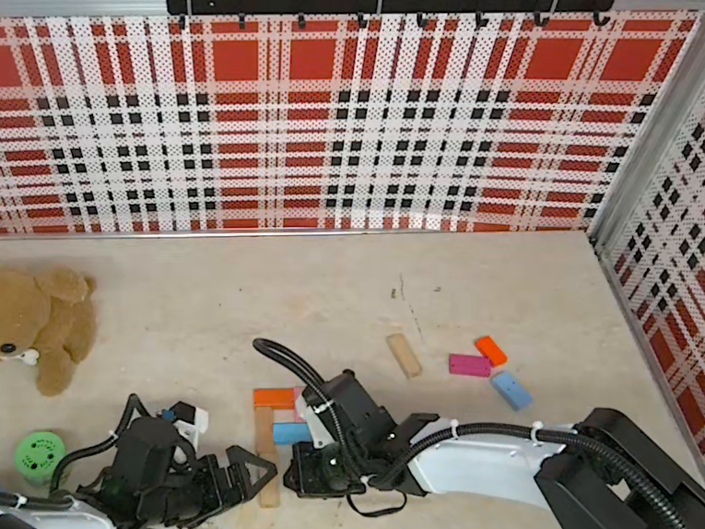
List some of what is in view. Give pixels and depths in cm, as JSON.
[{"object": "wooden block", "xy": [409, 362], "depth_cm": 105.6}, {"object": "brown teddy bear", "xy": [45, 321], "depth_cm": 95.7}, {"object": "red-orange building block", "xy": [486, 345], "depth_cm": 107.9}, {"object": "magenta building block", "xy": [456, 362], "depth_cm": 105.3}]
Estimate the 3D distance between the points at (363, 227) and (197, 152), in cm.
34.9
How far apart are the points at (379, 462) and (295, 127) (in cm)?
61.9
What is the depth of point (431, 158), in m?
1.168
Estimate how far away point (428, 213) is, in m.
1.259
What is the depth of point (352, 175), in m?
1.199
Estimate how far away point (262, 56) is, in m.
1.002
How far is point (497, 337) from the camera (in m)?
1.085
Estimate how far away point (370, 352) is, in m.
1.067
